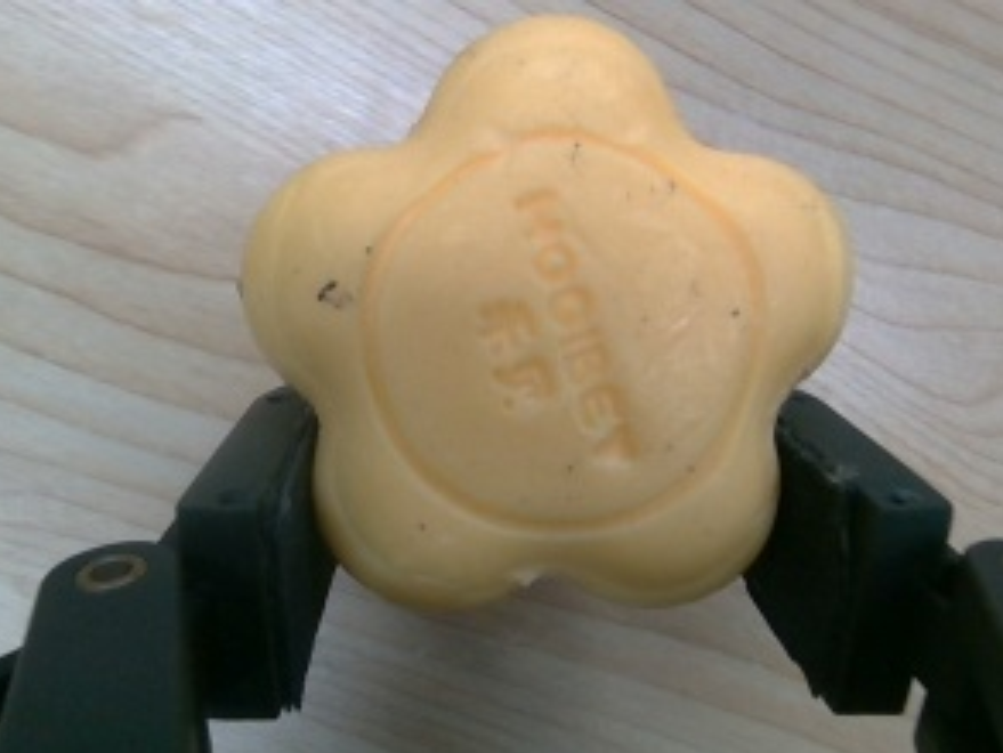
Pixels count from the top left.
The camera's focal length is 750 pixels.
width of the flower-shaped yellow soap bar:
2.2 in
